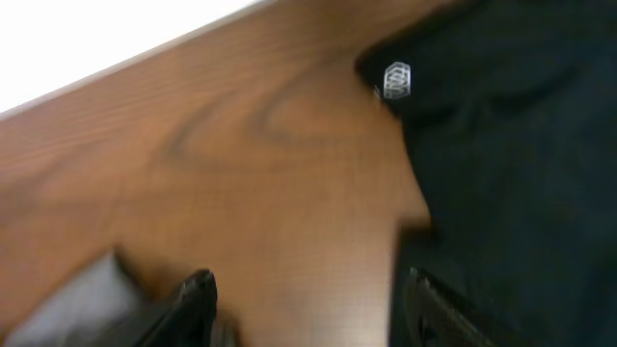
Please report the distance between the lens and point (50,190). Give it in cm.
32.6 cm
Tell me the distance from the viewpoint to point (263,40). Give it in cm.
26.8 cm
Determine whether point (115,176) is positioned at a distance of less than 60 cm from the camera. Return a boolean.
true
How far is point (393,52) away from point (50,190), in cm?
36.6 cm
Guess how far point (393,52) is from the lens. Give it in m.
0.241 m
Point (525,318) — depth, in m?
0.216 m
